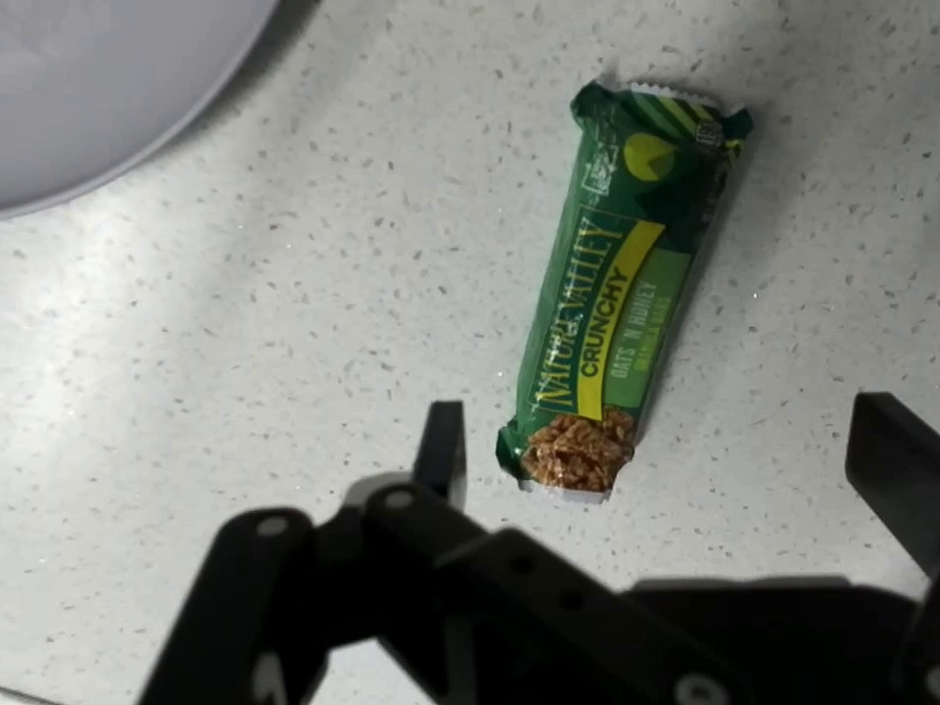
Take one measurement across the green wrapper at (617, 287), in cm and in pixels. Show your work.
True size ≈ 13.0 cm
Edge pixels: (566, 489), (667, 91)
Apparent size = √((667 − 566)² + (489 − 91)²) = 411 px
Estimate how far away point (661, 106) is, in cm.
19.9
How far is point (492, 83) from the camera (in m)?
0.204
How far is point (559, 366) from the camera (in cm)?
21.9
